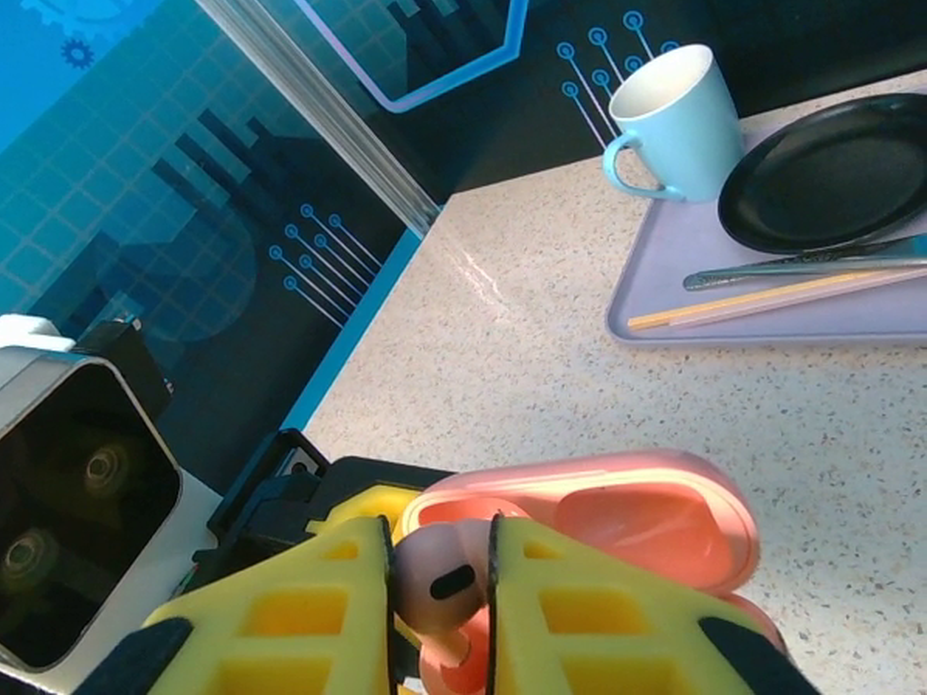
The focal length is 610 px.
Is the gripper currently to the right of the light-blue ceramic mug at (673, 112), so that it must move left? no
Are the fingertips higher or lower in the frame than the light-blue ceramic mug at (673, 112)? lower
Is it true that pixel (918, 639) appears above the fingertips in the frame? no
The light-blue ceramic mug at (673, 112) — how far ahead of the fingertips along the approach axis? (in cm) roughly 39.9 cm
